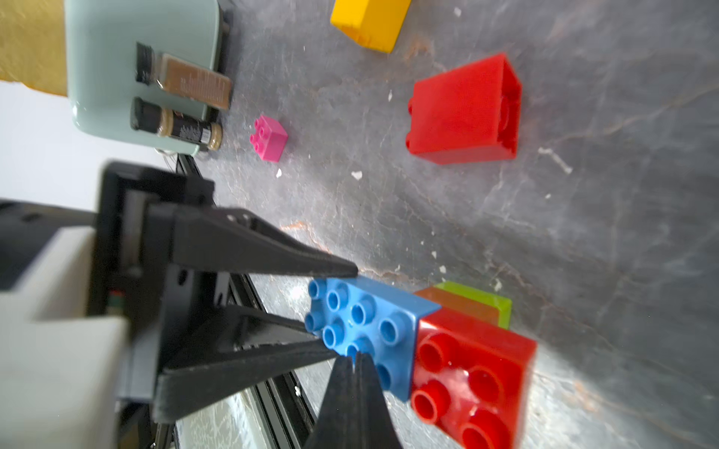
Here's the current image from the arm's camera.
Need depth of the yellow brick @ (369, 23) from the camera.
14.8 centimetres
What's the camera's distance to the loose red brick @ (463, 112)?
10.3 centimetres
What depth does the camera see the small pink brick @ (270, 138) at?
24.8 centimetres
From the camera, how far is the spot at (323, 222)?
21.6 centimetres
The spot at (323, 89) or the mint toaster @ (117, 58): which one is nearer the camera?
the spot at (323, 89)
